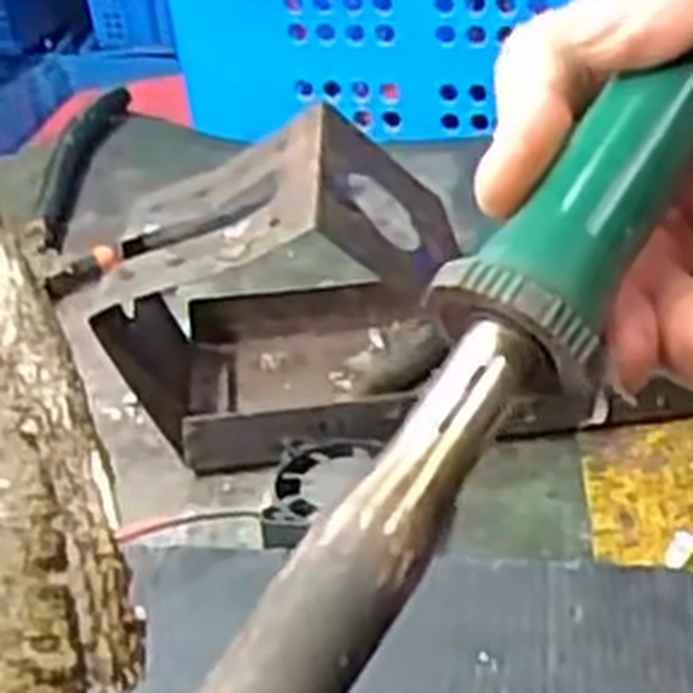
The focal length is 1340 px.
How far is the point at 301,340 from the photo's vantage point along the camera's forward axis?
1.420 ft

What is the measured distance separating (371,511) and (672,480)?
166mm

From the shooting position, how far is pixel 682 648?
11.88 inches

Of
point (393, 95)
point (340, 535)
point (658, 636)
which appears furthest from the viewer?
point (393, 95)

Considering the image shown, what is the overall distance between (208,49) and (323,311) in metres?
0.289

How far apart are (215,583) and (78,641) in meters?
0.097

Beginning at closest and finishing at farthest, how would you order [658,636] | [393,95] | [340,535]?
[340,535]
[658,636]
[393,95]

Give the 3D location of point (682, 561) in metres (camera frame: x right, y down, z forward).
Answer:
(0.084, 0.054, 0.333)

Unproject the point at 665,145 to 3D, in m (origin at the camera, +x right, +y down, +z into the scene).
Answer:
(0.058, -0.037, 0.246)

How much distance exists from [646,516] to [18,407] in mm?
191

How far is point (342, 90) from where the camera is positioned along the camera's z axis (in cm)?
67.6

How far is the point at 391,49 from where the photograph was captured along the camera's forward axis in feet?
2.163

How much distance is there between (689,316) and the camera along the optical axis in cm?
24.6

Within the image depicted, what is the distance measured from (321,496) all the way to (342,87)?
1.189 ft

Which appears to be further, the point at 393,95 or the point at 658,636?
the point at 393,95

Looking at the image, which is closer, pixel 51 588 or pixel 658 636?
pixel 51 588

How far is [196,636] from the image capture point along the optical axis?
1.055 feet

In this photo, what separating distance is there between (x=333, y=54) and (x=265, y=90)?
4.1 cm

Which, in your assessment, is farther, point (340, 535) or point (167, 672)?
point (167, 672)

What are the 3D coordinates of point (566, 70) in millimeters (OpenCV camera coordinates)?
(41, -51, 251)

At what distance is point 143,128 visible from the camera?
573mm

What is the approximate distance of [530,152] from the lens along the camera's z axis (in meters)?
0.242

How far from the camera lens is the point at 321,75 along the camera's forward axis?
67.7cm
